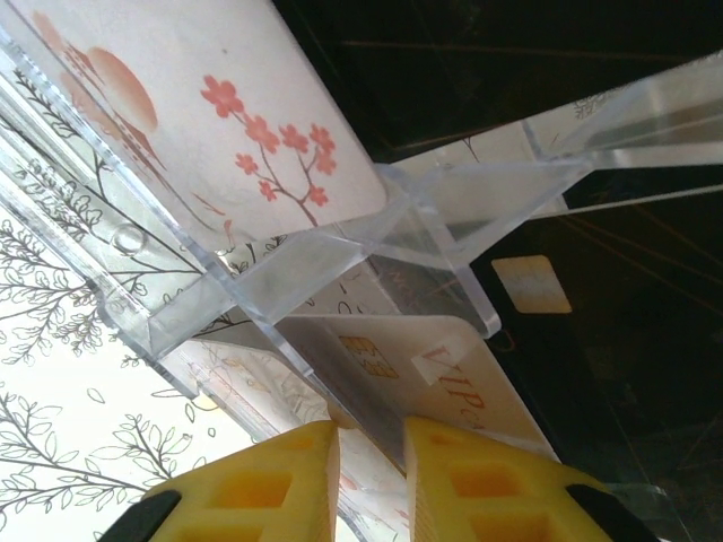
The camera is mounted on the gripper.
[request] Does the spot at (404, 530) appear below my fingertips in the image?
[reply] yes
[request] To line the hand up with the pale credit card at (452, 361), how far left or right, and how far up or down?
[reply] right by 12 mm / up by 32 mm
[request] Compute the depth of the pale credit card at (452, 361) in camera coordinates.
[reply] 65 mm
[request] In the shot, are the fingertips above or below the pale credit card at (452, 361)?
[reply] below
